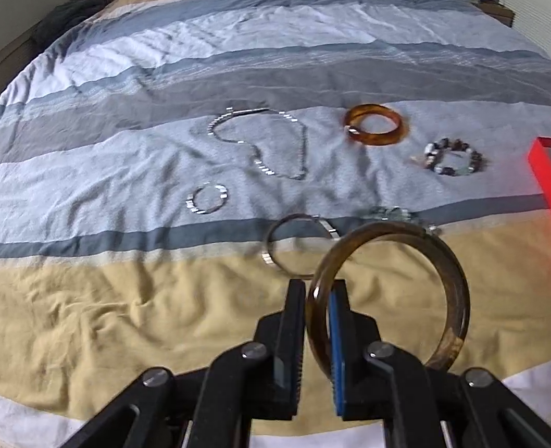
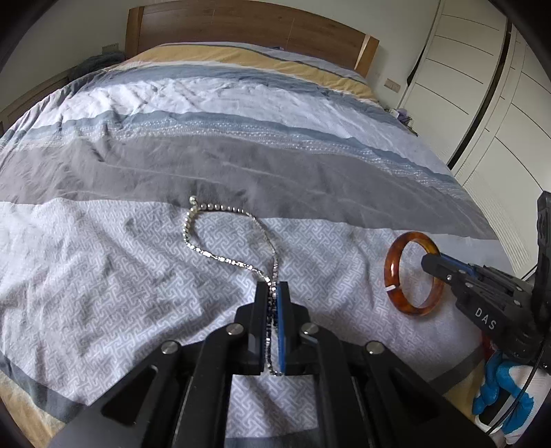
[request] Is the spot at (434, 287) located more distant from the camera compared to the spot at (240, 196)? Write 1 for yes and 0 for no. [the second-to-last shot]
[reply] 0
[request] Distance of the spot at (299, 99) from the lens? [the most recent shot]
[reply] Roughly 52.5 centimetres.
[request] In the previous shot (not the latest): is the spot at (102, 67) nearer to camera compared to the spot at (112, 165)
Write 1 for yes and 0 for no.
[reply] 0
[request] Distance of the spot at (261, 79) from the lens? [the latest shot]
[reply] Roughly 61.4 centimetres.
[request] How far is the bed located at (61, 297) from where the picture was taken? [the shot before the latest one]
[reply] About 26.9 centimetres.
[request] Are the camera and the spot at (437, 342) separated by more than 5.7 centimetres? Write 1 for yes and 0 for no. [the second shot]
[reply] 1
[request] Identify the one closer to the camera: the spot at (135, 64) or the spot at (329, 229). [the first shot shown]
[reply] The spot at (329, 229) is closer to the camera.
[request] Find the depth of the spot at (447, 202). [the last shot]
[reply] 34.7 centimetres or so.
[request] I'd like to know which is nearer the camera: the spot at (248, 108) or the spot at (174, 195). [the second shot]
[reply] It's the spot at (174, 195).
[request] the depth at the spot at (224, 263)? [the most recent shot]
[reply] About 15.4 centimetres.
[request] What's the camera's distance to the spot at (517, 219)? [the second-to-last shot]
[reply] The depth is 26.5 centimetres.
